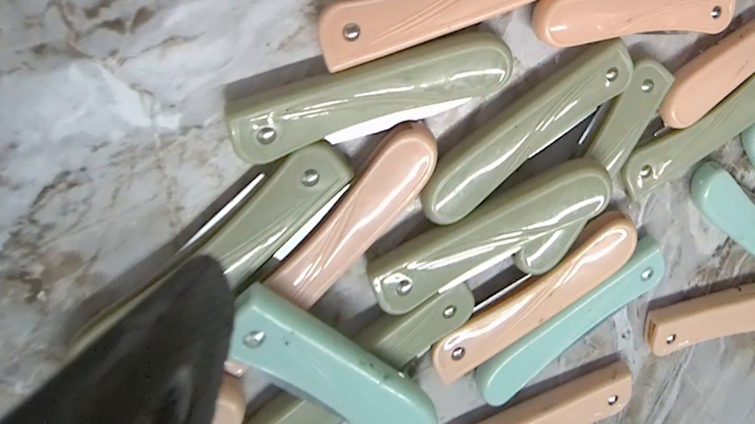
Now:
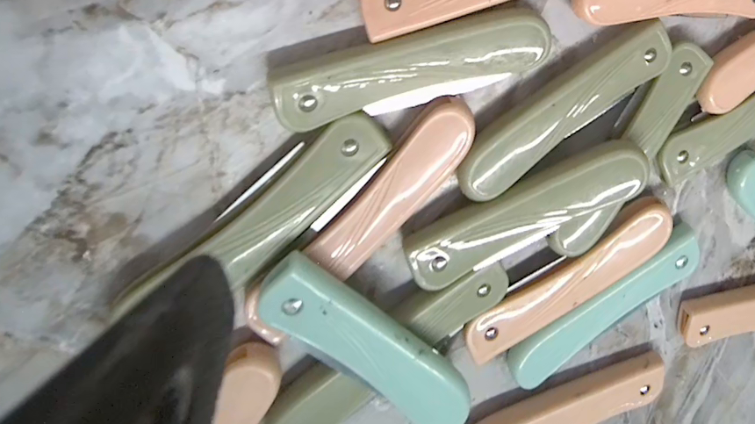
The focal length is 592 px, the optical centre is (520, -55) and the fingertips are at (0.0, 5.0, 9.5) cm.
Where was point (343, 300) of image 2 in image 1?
[306, 330]
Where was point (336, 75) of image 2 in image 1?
[295, 106]
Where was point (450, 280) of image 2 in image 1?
[415, 303]
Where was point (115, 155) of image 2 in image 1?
[68, 194]
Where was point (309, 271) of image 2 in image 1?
[270, 303]
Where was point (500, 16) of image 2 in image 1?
[461, 41]
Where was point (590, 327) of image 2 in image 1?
[557, 342]
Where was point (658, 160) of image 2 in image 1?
[622, 175]
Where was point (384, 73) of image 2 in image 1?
[345, 102]
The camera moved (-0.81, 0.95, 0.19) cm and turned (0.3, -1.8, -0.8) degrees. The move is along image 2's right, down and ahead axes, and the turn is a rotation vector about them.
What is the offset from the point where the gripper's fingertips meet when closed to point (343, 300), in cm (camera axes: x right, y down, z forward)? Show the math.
Match in image 1: (306, 330)
Lens distortion: small, but non-square pixels can throw off triangulation
Estimated depth ≈ 19.8 cm
Right of the camera ≈ -5.9 cm
Down from the camera ≈ 11.1 cm
From the fingertips = (right, down, depth) - fingertips = (-5.9, 11.1, 19.8) - (0.0, 5.0, 9.5) = (-5.9, 6.1, 10.3) cm
Would the fingertips close on that exact spot? no
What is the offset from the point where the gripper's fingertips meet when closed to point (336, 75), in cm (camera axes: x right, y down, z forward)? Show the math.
Match in image 1: (295, 106)
Lens distortion: small, but non-square pixels can throw off triangulation
Estimated depth ≈ 19.4 cm
Right of the camera ≈ -6.0 cm
Down from the camera ≈ 4.0 cm
From the fingertips = (right, down, depth) - fingertips = (-6.0, 4.0, 19.4) - (0.0, 5.0, 9.5) = (-6.0, -1.0, 9.9) cm
Would the fingertips close on that exact spot? no
